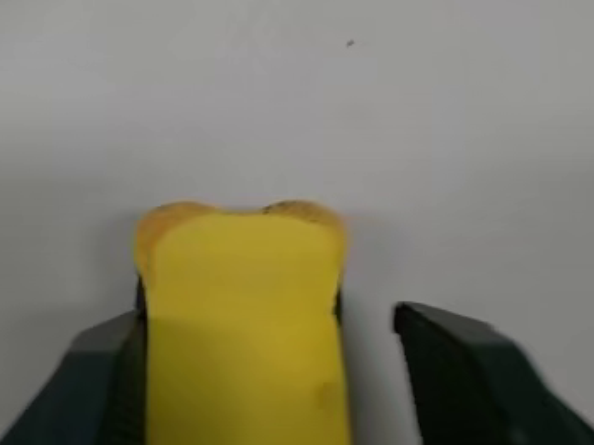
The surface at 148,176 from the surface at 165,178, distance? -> 0.3 centimeters.
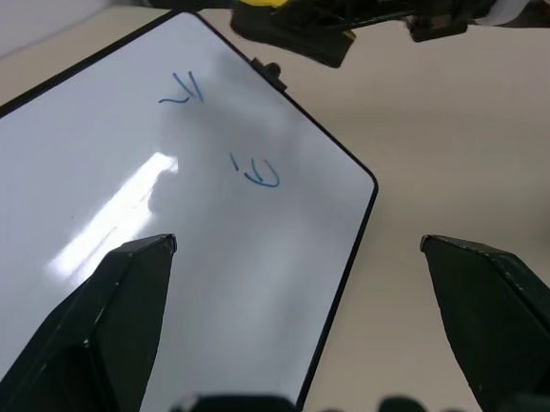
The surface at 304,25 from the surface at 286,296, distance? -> 14.8 centimeters.
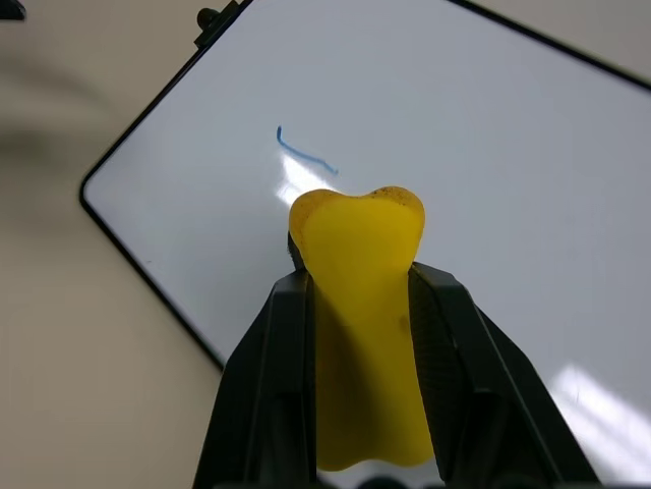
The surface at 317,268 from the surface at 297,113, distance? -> 11.0 centimeters.
